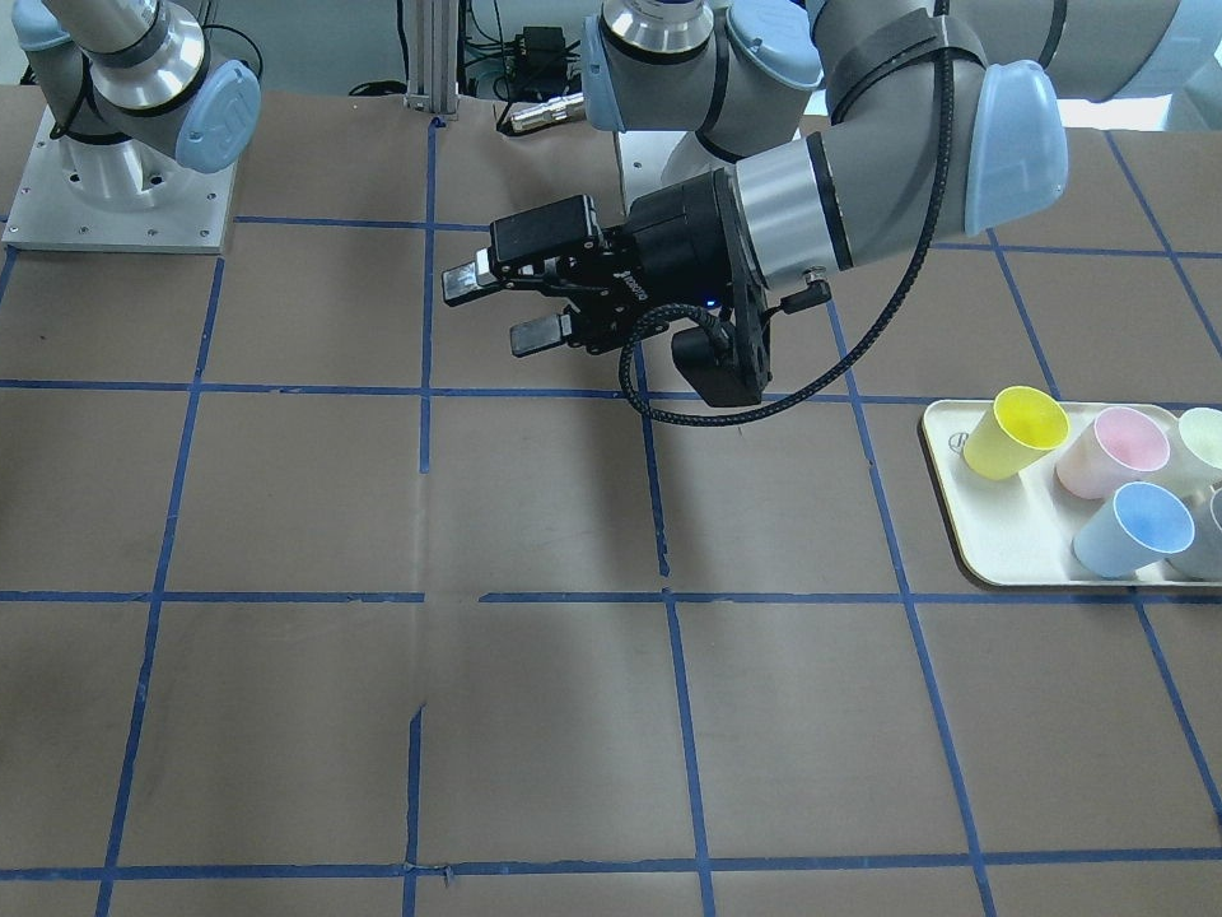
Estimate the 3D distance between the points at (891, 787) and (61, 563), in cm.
79.3
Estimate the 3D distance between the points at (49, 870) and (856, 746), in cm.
69.7
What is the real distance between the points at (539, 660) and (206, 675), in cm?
30.3
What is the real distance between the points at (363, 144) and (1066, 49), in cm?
85.2
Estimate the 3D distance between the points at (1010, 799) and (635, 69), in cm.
78.0
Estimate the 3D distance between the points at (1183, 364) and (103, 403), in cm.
122.5
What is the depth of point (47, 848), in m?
0.726
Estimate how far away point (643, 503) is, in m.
0.914
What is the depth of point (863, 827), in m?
0.766
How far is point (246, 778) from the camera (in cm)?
76.3
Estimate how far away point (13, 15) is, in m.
0.893
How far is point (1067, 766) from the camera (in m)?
0.800
